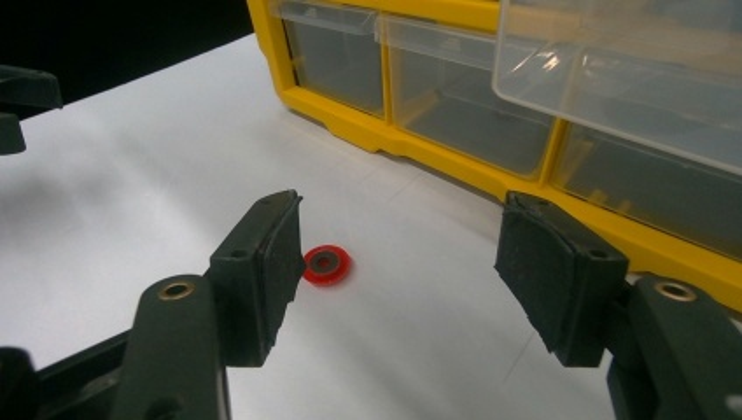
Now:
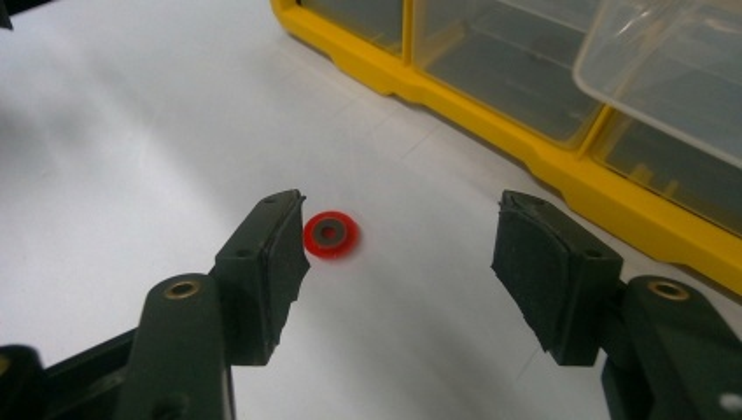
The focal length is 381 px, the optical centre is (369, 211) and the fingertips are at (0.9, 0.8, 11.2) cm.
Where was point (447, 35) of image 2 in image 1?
[423, 101]
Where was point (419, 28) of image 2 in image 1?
[397, 94]
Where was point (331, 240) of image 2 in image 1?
[326, 269]
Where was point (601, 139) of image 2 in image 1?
[556, 168]
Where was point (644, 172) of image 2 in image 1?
[600, 195]
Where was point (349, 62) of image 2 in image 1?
[340, 126]
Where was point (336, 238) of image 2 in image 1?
[331, 267]
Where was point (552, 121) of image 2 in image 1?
[515, 159]
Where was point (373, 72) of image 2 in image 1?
[361, 132]
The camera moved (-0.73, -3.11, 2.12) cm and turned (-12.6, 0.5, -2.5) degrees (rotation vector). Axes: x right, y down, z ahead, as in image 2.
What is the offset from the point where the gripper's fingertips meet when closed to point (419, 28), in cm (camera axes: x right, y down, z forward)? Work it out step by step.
Same point in image 1: (397, 94)
Lens distortion: small
Without the rotation = (397, 94) rotated by (12.6, -0.5, 2.5) degrees = (404, -4)
Disparity in y = -4 - 28 = -32 px
Pixels from centre = -4 - 211 = -215 px
Depth = (focal length * move down - pixels from centre * move ahead) / disparity = (381 * (-3.11) - (-215) * 2.12) / (-32) = (-1184.91 - (-455.8)) / (-32) = -729.11 / (-32) = 22.8 cm
Right of the camera = (x - centre x) * depth / focal length = (419 - 369) * 22.8 / 381 = 3.0 cm
Down from the camera = (y - centre y) * depth / focal length = (28 - 211) * 22.8 / 381 = -11.0 cm
Offset = (right, down, depth) - fingertips = (3.0, -11.0, 22.8) - (0.9, 0.8, 11.2) = (2.1, -11.8, 11.6) cm
Between the fingers? no
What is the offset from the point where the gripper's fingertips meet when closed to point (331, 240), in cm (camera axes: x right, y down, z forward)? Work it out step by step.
Same point in image 1: (326, 269)
Lens distortion: small
Without the rotation = (326, 269) rotated by (12.6, -0.5, 2.5) degrees = (322, 183)
Disparity in y = 183 - 240 = -57 px
Pixels from centre = 183 - 211 = -28 px
Depth = (focal length * move down - pixels from centre * move ahead) / disparity = (381 * (-3.11) - (-28) * 2.12) / (-57) = (-1184.91 - (-59.36)) / (-57) = -1125.55 / (-57) = 19.7 cm
Right of the camera = (x - centre x) * depth / focal length = (331 - 369) * 19.7 / 381 = -2.0 cm
Down from the camera = (y - centre y) * depth / focal length = (240 - 211) * 19.7 / 381 = 1.5 cm
Offset = (right, down, depth) - fingertips = (-2.0, 1.5, 19.7) - (0.9, 0.8, 11.2) = (-2.9, 0.7, 8.5) cm
Between the fingers? no
